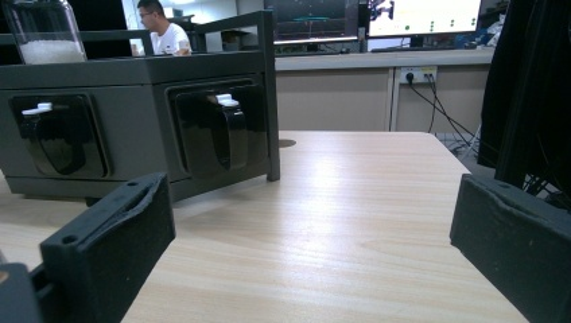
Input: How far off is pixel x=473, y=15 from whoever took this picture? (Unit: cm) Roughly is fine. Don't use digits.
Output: One hundred eighty-nine centimetres
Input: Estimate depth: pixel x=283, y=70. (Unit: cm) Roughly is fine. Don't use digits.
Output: One hundred sixty-four centimetres
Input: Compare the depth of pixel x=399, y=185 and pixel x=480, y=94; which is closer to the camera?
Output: Pixel x=399, y=185
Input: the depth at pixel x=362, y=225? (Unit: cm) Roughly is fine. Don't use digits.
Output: Twenty-three centimetres
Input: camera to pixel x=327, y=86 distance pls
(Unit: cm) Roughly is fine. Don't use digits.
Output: One hundred sixty-one centimetres
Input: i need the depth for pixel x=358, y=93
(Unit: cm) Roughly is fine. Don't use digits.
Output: One hundred fifty-seven centimetres
